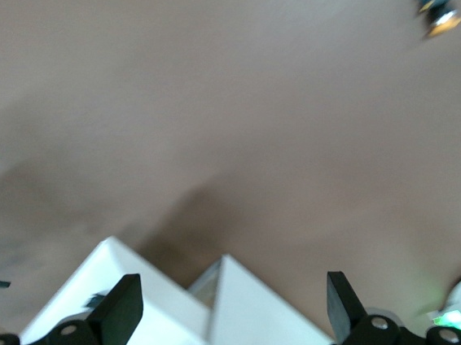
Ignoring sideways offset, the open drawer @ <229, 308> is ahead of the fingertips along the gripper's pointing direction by 269 millimetres.
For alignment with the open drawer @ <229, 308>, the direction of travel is left.
